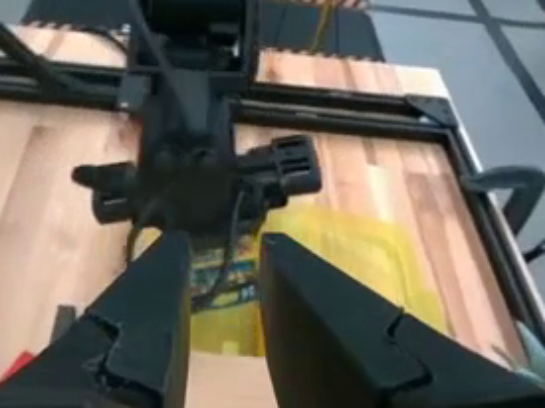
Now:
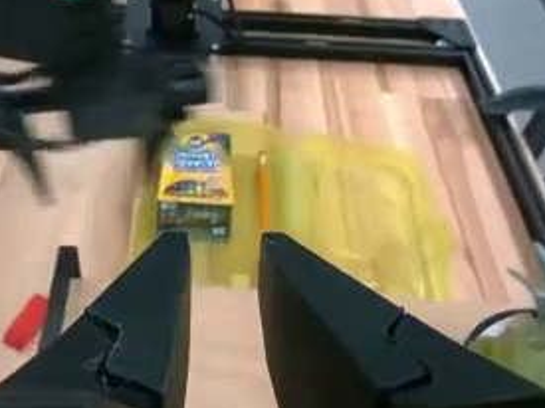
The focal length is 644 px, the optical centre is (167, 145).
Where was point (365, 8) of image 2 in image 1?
[354, 83]
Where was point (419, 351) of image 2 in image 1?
on the gripper
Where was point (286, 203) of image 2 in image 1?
hidden
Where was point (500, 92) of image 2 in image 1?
[481, 170]
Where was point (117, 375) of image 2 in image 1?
on the gripper
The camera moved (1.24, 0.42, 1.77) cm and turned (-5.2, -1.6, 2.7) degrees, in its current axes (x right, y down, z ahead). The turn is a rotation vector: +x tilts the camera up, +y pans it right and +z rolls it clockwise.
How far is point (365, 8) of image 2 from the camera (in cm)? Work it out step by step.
In image 1: (354, 83)
Lens distortion: small
With the camera's turn undone = (354, 83) rotated by (5.2, 1.6, -2.7) degrees = (372, 13)
Shift in x = 372 - 365 = 7 px, too small to triangulate
Depth ≈ 89.0 cm
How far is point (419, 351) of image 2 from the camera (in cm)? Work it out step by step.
In image 1: it moves with the camera, so can't triangulate
Depth ≈ 6.6 cm
